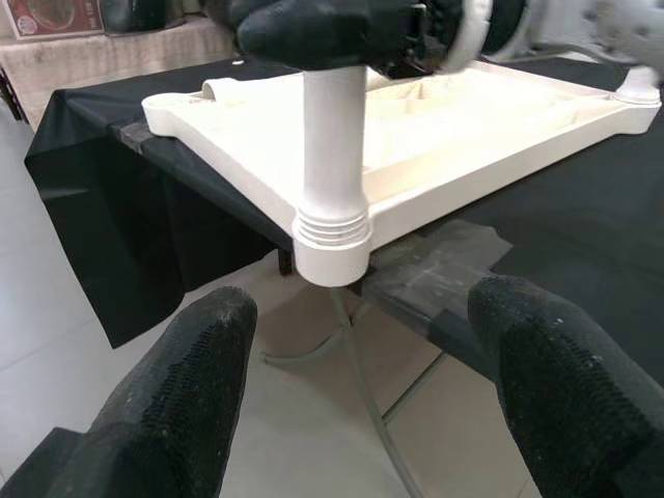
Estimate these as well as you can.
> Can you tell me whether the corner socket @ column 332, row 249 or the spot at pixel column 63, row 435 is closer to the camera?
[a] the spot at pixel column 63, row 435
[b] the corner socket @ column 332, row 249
[a] the spot at pixel column 63, row 435
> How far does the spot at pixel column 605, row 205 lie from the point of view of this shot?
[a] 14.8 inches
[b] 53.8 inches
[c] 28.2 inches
[a] 14.8 inches
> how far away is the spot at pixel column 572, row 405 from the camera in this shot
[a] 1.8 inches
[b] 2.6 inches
[b] 2.6 inches
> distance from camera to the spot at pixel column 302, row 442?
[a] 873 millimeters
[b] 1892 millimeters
[a] 873 millimeters
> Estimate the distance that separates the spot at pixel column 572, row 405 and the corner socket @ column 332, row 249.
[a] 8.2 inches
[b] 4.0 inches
[a] 8.2 inches
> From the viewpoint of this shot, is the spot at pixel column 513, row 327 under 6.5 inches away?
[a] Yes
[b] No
[a] Yes
